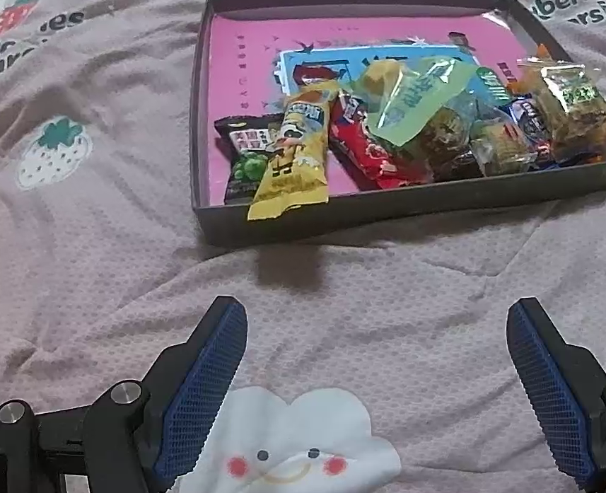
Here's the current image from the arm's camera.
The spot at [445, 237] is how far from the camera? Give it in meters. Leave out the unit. 0.242
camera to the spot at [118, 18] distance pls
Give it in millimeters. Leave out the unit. 338
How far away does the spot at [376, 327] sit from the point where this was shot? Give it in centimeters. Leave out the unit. 21.4
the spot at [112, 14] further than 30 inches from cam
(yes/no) No
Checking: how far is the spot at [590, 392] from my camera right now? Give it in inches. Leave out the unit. 2.8
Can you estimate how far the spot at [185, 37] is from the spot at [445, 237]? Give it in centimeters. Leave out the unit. 26.6
